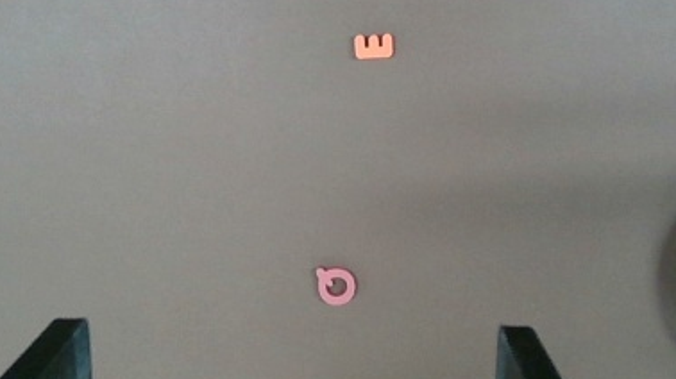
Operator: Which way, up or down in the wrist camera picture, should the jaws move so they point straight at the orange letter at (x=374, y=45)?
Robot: up
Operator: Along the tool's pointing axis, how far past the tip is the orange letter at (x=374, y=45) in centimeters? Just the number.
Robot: 43.9
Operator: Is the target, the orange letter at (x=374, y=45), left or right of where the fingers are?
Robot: right
